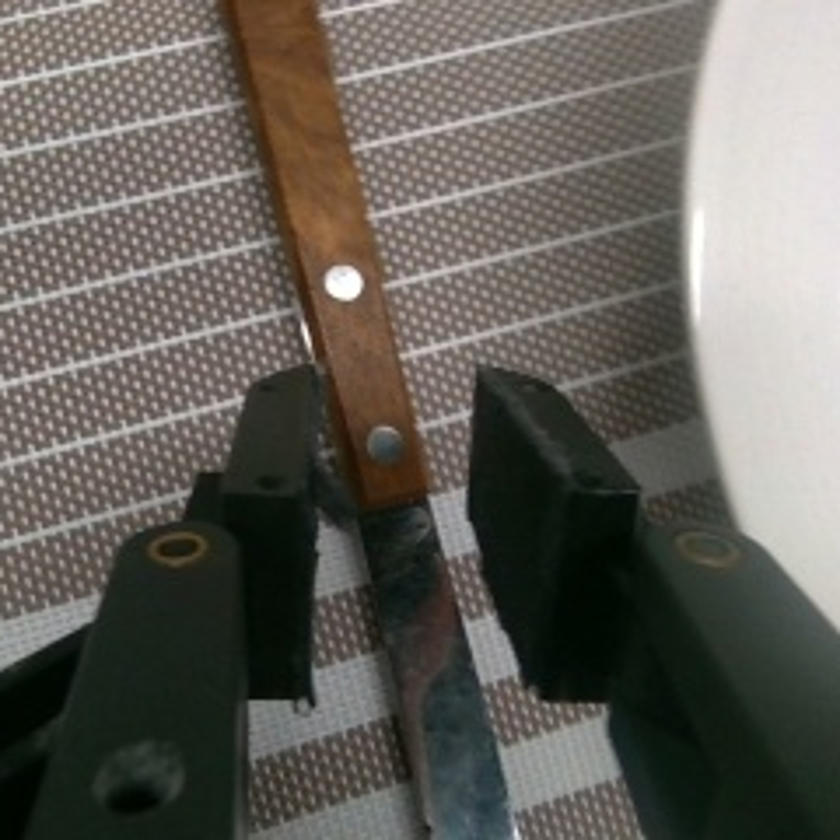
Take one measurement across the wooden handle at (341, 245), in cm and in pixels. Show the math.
Physical span ~ 1.4 cm
Edges: (291, 258), (373, 238)
Apparent span = sqrt((373 - 291)**2 + (258 - 238)**2) = 84 px
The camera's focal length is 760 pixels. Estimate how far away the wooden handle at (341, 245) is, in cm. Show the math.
Distance = focal length * physical span / apparent span = 760 * 1.4 / 84 = 12.7 cm
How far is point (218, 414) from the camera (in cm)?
13.0
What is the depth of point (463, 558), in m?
0.13
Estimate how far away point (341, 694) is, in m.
0.13
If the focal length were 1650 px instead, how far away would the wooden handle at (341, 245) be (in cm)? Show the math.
Distance = focal length * physical span / apparent span = 1650 * 1.4 / 84 = 27.5 cm
